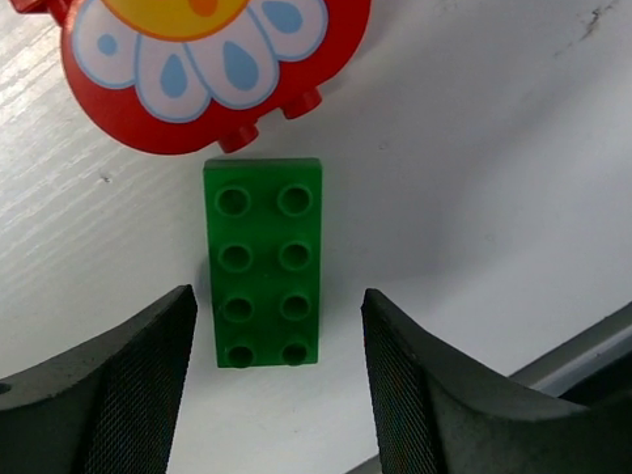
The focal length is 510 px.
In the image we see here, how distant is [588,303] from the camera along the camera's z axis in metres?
0.17

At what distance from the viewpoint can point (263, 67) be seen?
0.10 metres

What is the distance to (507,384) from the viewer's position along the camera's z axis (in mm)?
83

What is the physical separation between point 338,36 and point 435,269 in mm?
84

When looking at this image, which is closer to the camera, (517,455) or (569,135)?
(517,455)

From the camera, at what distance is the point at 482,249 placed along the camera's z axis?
0.16 metres

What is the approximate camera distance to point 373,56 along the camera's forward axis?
134 mm

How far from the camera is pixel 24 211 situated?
140mm

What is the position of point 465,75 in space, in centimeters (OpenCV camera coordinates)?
(4.0, -4.3, 13.8)

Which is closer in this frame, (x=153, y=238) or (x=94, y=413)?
(x=94, y=413)

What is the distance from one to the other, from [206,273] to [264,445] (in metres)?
0.07

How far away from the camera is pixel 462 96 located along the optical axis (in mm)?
141

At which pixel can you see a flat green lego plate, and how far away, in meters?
[266, 261], 0.141 meters

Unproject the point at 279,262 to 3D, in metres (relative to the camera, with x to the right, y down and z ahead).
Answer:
(-0.010, 0.007, 0.142)

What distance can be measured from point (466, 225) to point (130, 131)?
100 millimetres

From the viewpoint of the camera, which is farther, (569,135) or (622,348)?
(622,348)

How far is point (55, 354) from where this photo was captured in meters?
0.16

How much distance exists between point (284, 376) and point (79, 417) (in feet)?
0.34
